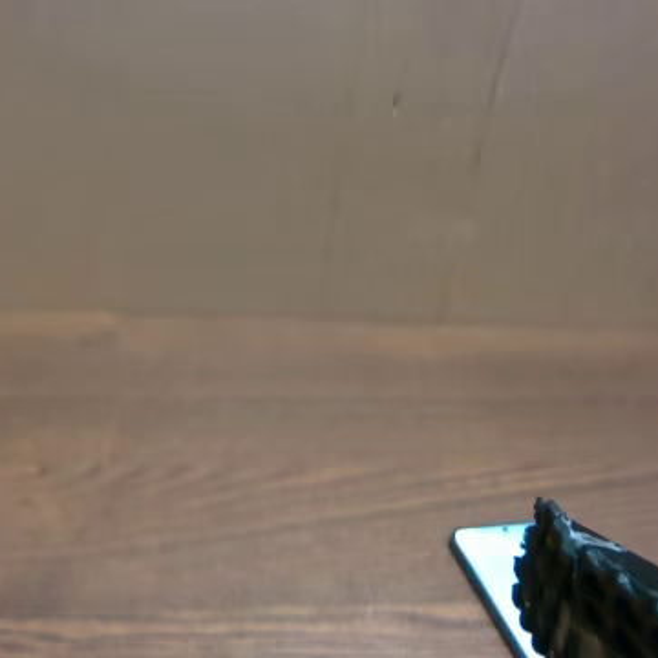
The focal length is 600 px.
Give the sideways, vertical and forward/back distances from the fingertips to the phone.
149 mm right; 208 mm down; 198 mm forward

